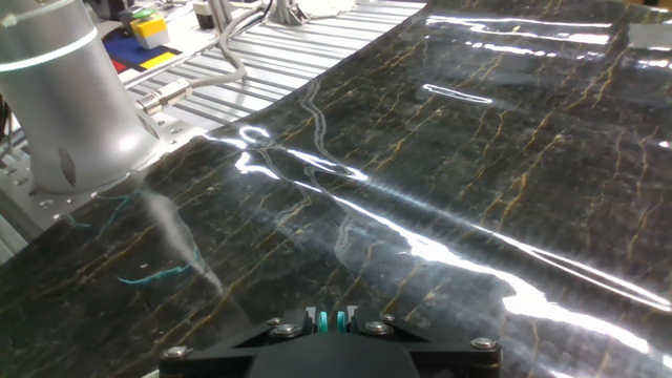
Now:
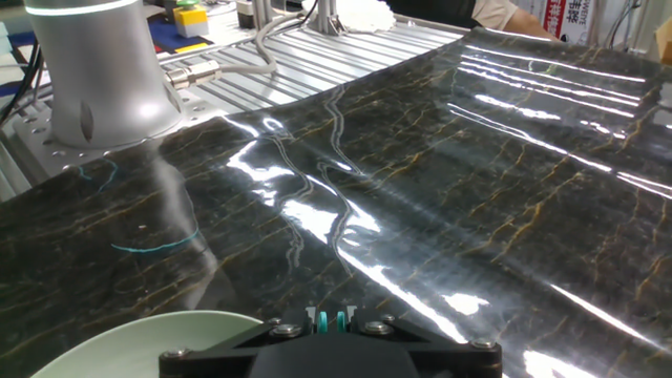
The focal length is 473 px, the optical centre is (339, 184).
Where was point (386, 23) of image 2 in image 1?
[347, 4]
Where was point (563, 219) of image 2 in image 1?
[549, 187]
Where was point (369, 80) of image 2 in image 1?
[340, 69]
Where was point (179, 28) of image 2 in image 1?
[139, 41]
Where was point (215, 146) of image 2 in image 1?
[200, 168]
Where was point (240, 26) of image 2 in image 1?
[201, 28]
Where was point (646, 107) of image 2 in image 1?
[615, 52]
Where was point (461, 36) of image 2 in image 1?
[423, 4]
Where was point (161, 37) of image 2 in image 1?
[123, 52]
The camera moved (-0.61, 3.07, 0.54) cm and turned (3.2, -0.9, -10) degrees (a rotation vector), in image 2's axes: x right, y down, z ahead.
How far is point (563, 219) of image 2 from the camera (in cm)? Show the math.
Match in image 1: (549, 187)
Lens distortion: small
Without the rotation = (549, 187) rotated by (-3.2, 0.9, 10) degrees = (553, 251)
Disparity in y = 251 - 219 = 32 px
Pixels from centre = 251 - 184 = 67 px
Depth = (focal length * move down - pixels from centre * move ahead) / disparity = (473 * 3.07 - 67 * 0.54) / 32 = (1452.11 - 36.18) / 32 = 1415.93 / 32 = 44.2 cm
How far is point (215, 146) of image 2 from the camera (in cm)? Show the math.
Match in image 1: (200, 168)
Lens distortion: small
Without the rotation = (200, 168) rotated by (-3.2, 0.9, 10) degrees = (211, 171)
Disparity in y = 171 - 146 = 25 px
Pixels from centre = 171 - 184 = -13 px
Depth = (focal length * move down - pixels from centre * move ahead) / disparity = (473 * 3.07 - (-13) * 0.54) / 25 = (1452.11 - (-7.02)) / 25 = 1459.13 / 25 = 58.4 cm
